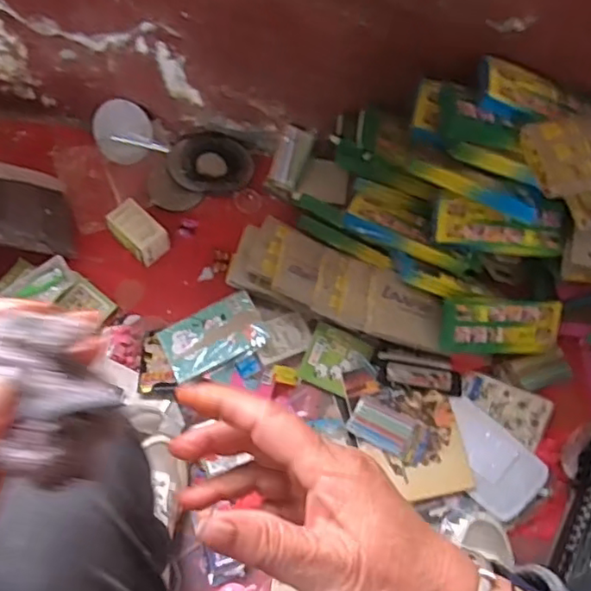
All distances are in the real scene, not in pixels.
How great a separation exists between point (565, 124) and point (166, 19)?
0.531m

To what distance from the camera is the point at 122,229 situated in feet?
2.979

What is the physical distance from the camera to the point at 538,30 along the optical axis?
2.809 ft

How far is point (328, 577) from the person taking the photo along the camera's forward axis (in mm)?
212

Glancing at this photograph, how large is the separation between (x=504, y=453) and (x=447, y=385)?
123mm

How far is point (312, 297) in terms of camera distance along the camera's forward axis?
2.785 feet

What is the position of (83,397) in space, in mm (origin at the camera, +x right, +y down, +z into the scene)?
(-81, 40, 217)

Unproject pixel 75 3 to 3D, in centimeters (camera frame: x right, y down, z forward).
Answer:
(-29.6, -36.3, 87.9)

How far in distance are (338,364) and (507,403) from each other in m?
0.249

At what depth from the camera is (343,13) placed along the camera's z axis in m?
0.860

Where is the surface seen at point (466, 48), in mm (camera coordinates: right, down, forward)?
(213, -295, 891)

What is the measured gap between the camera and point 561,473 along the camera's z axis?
821 mm

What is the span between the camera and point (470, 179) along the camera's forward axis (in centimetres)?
86.1

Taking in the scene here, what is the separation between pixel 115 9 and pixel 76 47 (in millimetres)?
97

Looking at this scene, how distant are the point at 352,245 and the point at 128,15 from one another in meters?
0.429

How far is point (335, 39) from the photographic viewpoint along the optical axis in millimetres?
898

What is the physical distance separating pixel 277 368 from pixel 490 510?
13.75 inches

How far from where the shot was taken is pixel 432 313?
0.870 metres
